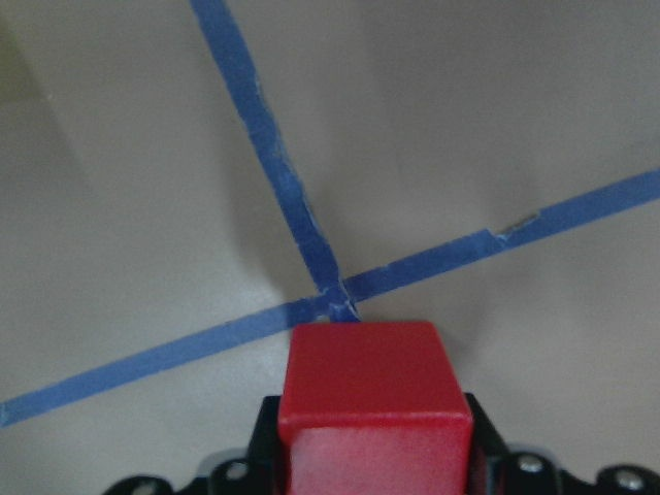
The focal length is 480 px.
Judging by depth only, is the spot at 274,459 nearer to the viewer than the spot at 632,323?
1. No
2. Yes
2
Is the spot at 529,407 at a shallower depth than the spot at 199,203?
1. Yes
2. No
2
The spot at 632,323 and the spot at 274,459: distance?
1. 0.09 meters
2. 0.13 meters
2
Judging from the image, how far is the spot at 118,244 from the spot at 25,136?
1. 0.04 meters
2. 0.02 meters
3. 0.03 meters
1
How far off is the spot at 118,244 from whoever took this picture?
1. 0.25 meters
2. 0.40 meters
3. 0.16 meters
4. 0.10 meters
3
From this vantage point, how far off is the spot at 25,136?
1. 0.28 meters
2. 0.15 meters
2
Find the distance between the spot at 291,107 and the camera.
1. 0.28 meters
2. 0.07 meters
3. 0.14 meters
3
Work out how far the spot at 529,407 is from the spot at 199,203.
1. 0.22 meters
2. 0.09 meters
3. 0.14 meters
3
